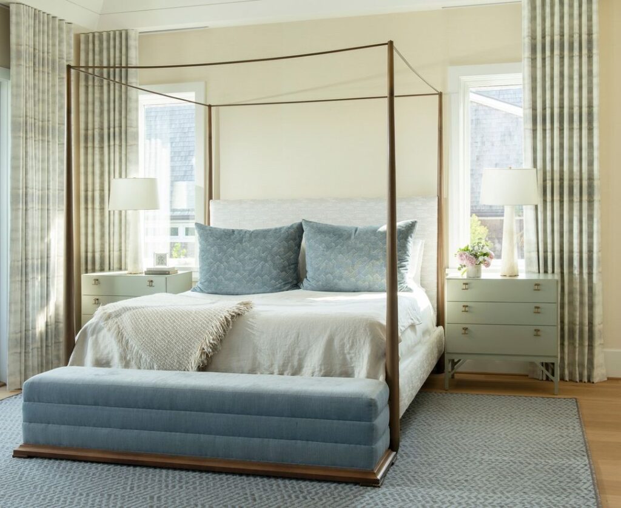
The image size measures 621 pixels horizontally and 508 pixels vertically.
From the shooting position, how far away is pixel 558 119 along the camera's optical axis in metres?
4.61

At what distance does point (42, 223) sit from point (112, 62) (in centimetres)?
145

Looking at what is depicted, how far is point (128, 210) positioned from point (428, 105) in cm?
231

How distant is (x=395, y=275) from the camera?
3.07 m

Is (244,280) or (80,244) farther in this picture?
(80,244)

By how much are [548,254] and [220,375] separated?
2558 millimetres

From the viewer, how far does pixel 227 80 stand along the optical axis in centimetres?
540

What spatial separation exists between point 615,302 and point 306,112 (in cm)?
259

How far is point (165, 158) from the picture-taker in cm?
559

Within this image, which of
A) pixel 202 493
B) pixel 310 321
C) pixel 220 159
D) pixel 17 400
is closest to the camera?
pixel 202 493

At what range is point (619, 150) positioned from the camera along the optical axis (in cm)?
466

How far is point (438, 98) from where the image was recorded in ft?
16.1

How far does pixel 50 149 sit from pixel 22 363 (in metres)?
1.48

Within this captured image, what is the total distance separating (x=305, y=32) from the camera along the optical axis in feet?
17.1

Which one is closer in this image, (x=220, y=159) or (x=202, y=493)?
(x=202, y=493)

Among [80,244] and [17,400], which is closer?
[17,400]

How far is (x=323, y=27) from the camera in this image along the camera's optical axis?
5.17 meters

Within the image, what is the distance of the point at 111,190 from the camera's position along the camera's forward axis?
5.09 meters

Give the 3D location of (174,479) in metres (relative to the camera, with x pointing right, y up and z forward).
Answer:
(-0.57, -0.94, 2.88)

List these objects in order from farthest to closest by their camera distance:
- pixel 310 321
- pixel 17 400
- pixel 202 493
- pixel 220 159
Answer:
pixel 220 159 > pixel 17 400 > pixel 310 321 > pixel 202 493

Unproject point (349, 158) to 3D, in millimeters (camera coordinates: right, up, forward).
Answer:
(293, 712, 5164)

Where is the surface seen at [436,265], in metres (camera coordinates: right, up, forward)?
(0.89, -0.08, 4.87)

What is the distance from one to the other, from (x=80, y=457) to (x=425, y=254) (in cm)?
272
